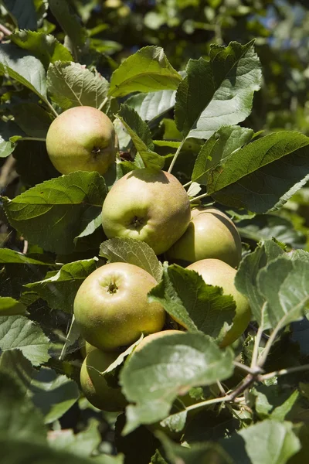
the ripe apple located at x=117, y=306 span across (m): 0.072
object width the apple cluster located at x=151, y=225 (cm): 13.4
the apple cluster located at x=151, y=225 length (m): 0.242
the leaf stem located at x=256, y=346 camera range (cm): 61.7
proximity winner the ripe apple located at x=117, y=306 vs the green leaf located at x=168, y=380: green leaf
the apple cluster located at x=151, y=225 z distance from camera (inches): 27.5
